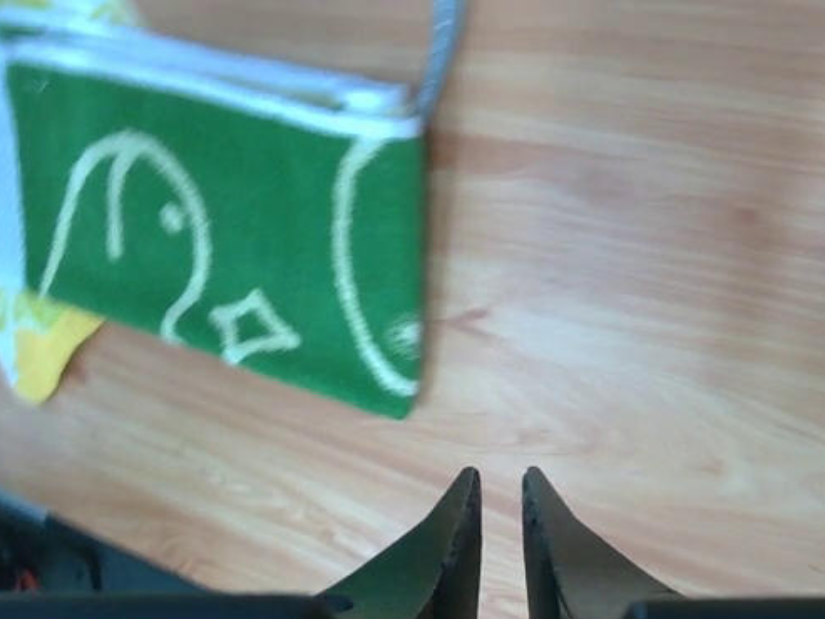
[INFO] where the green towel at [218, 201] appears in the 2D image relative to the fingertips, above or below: above
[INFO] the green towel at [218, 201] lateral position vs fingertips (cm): 11.9 left
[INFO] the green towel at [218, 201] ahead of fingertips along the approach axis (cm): 15.5
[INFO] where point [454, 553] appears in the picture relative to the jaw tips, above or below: below
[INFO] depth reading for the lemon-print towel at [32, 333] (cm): 37.5
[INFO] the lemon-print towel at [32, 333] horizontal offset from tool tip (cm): 27.7 left
